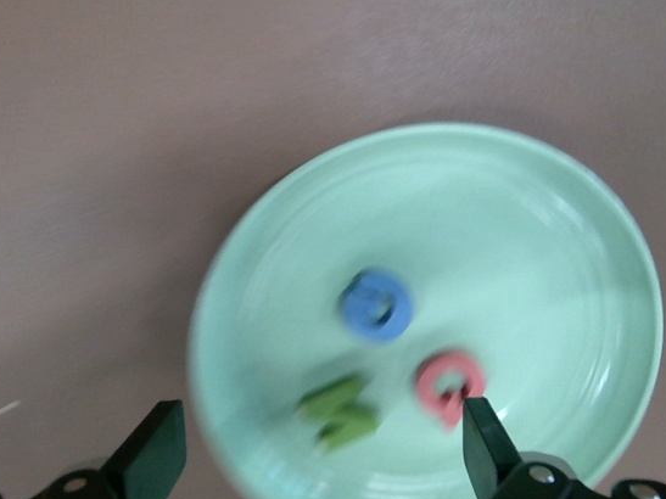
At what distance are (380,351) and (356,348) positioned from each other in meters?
0.01

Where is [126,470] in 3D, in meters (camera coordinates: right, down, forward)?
(-0.050, 0.053, 0.117)

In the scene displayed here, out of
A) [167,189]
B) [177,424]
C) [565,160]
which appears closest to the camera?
[177,424]

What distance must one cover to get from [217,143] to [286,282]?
6.7 cm

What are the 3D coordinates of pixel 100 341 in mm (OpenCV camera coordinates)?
(-107, 42, 223)

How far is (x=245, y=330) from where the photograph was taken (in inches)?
8.28

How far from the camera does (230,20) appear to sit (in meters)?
0.19

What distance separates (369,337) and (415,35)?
13.1 cm

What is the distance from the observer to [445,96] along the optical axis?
193 millimetres

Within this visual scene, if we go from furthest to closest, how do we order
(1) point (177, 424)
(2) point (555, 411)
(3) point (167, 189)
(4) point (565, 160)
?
(2) point (555, 411) > (3) point (167, 189) > (4) point (565, 160) > (1) point (177, 424)

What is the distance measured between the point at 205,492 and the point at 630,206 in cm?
24.9

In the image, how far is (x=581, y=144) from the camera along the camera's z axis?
198 mm

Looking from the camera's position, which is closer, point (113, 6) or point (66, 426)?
point (113, 6)

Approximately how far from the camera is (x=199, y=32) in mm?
187

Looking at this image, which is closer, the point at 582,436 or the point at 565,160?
the point at 565,160

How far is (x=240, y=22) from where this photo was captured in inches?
7.32

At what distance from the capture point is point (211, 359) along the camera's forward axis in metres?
0.20

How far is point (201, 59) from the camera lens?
19.0 centimetres

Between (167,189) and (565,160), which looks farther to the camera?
(167,189)

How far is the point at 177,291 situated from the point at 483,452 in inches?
5.85

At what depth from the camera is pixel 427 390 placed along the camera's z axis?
0.719 ft

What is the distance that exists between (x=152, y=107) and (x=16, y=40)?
57mm

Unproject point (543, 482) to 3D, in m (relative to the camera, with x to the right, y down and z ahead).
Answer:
(0.045, 0.050, 0.100)
